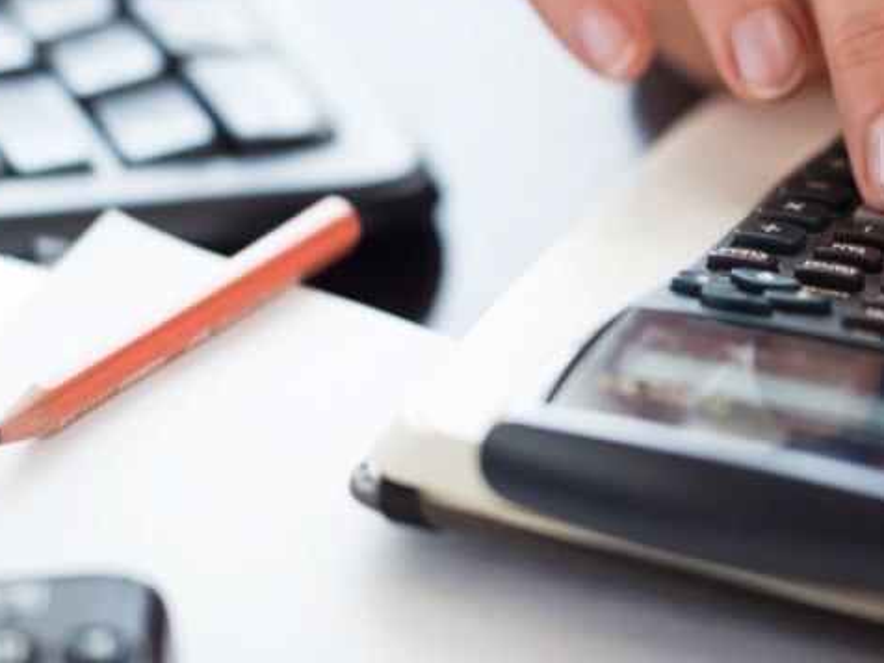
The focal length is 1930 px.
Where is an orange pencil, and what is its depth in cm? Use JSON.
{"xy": [182, 320], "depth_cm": 31.1}
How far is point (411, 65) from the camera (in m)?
0.43
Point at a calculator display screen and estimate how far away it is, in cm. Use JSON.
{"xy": [788, 389], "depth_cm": 26.6}
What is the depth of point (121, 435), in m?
0.29
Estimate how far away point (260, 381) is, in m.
0.31
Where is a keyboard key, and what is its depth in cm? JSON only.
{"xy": [257, 101], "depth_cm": 37.2}
